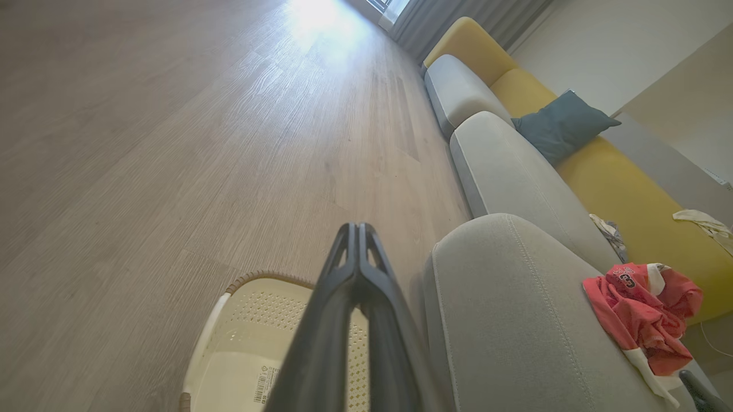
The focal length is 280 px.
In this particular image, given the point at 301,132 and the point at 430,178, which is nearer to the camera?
the point at 301,132

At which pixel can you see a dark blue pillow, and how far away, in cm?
[561, 126], 168.9 cm

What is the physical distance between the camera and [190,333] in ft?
1.440

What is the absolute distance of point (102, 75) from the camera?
635 mm

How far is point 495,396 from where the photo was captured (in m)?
0.455

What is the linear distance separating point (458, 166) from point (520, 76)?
1.461 meters

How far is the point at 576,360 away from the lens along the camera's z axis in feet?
1.354

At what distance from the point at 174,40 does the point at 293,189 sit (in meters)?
0.634

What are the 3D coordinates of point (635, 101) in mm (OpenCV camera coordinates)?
(1879, -668, 1852)

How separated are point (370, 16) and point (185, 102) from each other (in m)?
3.059

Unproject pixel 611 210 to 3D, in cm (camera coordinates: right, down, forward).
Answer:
(122.3, 6.0, 134.6)

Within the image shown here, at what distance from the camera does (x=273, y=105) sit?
97.2 cm

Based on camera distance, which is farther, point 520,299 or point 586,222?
point 586,222

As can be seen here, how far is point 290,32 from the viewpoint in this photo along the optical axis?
4.916ft

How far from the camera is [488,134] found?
1.513 meters

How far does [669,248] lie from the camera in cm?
110.1

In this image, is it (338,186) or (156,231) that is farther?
(338,186)

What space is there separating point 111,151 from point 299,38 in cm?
124.1
